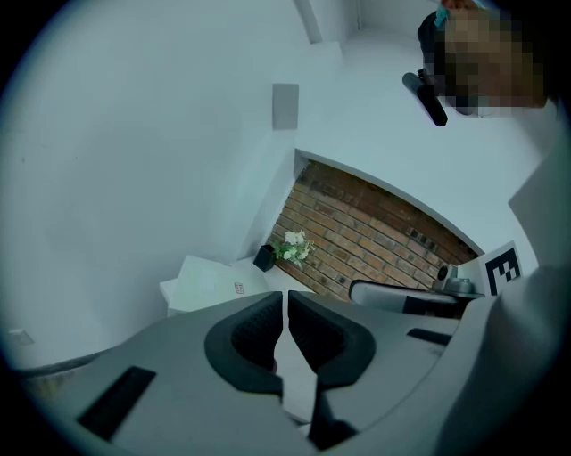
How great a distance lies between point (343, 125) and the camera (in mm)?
539

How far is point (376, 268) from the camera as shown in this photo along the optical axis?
0.641 metres

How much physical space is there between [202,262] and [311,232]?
23.03 inches

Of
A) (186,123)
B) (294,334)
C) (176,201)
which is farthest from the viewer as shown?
(176,201)

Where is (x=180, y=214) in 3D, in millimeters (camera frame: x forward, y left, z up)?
(480, 438, 54)

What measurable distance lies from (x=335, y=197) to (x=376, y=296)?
0.711 metres

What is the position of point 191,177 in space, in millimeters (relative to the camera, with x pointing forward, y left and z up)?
(449, 369, 195)

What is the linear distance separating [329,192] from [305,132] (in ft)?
1.188

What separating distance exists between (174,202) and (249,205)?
360 mm

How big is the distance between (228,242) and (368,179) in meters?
0.829

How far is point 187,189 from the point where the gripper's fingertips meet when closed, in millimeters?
567

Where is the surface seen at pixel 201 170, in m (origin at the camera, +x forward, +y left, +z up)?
(0.470, 0.340, 0.230)

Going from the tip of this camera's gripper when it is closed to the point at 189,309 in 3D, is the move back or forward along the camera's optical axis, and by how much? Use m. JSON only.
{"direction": "forward", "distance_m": 0.158}

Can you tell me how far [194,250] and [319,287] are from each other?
0.733 metres

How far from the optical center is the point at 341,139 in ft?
1.818

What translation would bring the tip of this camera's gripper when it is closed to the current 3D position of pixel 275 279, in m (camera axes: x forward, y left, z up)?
(0.599, 0.063, -0.234)

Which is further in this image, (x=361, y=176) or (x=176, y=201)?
(x=361, y=176)

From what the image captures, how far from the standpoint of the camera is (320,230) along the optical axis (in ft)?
2.514

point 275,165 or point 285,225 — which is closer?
point 275,165

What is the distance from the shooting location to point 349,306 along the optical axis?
74mm

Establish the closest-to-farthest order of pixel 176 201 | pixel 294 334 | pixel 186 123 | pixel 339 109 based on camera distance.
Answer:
pixel 294 334, pixel 186 123, pixel 176 201, pixel 339 109

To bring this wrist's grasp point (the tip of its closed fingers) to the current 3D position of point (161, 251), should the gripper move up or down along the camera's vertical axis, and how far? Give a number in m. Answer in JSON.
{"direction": "down", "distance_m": 0.054}

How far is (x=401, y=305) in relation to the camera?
88mm

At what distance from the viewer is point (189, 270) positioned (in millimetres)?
389

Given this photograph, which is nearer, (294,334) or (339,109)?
(294,334)

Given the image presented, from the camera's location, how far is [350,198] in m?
0.709

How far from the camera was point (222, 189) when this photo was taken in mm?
609
